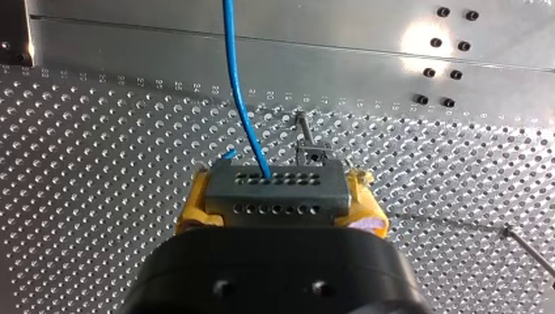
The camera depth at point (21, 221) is 49.2 cm.
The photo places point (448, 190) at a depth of 48.3 cm.
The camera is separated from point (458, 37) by 41.6 cm.
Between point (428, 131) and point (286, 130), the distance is 16.5 cm.
